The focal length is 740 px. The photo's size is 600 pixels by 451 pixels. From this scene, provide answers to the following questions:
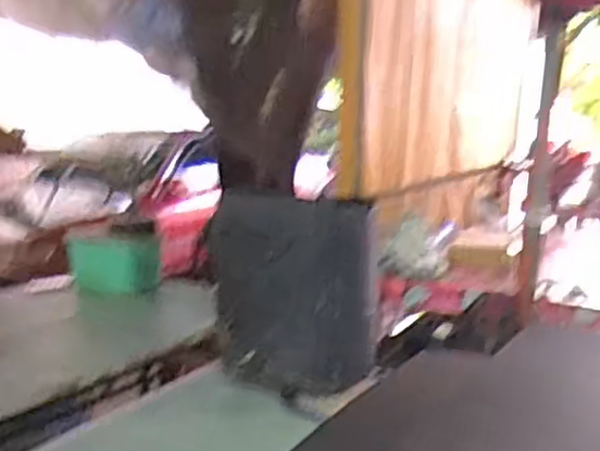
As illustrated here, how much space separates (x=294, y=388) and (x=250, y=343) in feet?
0.39

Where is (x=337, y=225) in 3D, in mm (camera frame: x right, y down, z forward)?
(66, 1, 1323)

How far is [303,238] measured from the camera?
4.353ft

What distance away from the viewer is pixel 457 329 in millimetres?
2013

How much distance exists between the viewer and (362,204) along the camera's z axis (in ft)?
4.41

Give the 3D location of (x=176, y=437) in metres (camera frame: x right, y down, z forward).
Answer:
(-0.203, 0.348, 1.194)

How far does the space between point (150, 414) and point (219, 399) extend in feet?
0.43

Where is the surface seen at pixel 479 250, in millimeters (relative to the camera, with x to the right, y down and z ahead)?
(678, 97, 2810)

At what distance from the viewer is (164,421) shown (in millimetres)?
1211

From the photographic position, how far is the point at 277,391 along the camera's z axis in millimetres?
1347

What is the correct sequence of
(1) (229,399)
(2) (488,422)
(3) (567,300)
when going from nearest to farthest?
(1) (229,399), (2) (488,422), (3) (567,300)

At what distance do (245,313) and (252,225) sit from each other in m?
0.17

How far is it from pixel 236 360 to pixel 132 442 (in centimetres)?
29.3

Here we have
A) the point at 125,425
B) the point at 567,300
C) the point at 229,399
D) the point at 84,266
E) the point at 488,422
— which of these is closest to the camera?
the point at 125,425

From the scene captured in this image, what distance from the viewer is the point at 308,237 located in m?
1.32

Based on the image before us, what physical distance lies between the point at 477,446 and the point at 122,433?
0.98 meters

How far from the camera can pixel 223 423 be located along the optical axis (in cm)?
124.9

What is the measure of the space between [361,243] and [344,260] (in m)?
0.05

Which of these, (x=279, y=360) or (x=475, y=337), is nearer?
(x=279, y=360)

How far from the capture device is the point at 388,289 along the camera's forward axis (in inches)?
102.53

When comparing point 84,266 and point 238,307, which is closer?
point 238,307

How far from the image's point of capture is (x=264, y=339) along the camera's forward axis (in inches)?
53.91

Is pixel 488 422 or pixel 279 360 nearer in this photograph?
pixel 279 360
